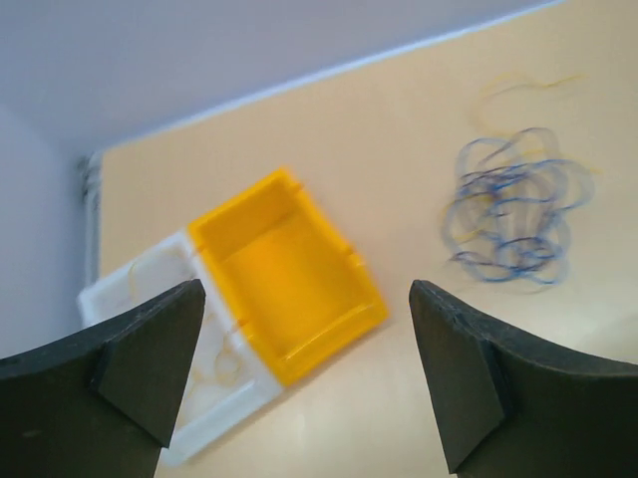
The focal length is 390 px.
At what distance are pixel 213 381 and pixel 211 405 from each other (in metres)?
0.023

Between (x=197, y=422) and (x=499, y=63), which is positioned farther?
(x=499, y=63)

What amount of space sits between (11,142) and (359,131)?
45.6cm

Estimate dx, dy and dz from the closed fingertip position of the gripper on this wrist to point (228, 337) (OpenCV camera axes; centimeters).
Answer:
(-7.5, 6.4, 18.8)

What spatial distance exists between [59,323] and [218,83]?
0.372 meters

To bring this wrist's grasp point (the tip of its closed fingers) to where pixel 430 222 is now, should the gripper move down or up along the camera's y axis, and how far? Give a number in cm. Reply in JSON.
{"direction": "up", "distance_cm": 4.1}

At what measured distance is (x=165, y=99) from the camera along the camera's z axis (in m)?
0.530

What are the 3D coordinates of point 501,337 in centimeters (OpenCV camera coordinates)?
(4.1, 2.1, 8.8)

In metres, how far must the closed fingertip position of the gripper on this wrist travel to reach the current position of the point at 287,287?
0.287

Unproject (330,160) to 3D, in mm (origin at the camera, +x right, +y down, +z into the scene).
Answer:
(11, -109, 508)

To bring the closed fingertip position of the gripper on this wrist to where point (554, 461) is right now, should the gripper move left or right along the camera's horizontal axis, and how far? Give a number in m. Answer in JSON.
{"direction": "right", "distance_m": 0.045}

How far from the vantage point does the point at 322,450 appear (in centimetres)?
35.4

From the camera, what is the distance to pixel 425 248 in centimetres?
42.9

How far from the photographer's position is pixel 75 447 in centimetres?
7.4

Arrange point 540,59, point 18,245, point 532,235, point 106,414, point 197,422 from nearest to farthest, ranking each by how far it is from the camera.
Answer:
1. point 106,414
2. point 197,422
3. point 532,235
4. point 18,245
5. point 540,59

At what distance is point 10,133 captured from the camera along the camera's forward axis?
19.77 inches

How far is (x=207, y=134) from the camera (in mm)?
568

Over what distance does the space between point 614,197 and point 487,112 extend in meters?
0.179

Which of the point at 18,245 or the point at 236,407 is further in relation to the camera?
the point at 18,245

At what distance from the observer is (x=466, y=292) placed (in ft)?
1.311

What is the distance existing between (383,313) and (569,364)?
30.8cm

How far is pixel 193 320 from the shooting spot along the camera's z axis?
0.140m

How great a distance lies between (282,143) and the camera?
53.5cm

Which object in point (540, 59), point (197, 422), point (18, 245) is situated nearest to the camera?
point (197, 422)

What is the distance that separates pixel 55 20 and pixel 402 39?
428 mm

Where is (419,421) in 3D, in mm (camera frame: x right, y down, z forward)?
(88, 161, 352)

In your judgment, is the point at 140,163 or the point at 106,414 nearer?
the point at 106,414
